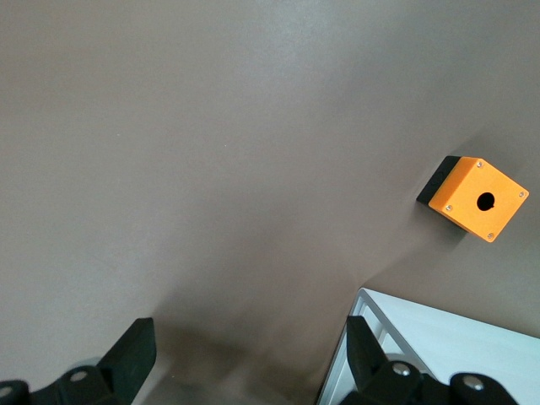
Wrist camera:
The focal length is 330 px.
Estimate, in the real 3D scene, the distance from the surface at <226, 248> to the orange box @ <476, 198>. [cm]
30.4 centimetres
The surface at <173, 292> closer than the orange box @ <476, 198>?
no
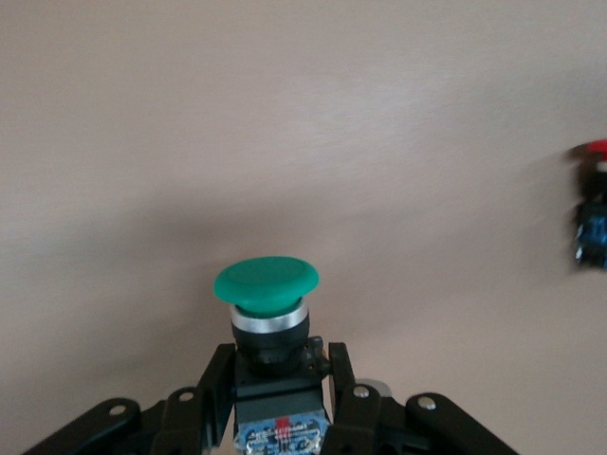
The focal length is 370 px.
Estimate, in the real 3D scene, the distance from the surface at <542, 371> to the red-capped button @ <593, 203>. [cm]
11.1 centimetres
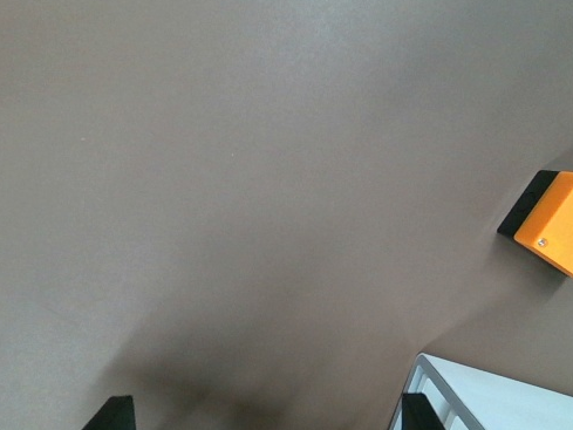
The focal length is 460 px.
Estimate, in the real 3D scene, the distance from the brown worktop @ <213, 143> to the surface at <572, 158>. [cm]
33.0 centimetres
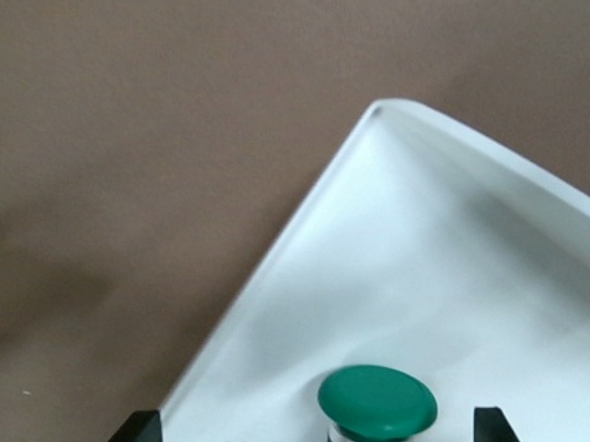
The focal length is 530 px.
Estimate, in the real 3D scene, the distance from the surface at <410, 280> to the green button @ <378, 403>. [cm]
4.5 centimetres
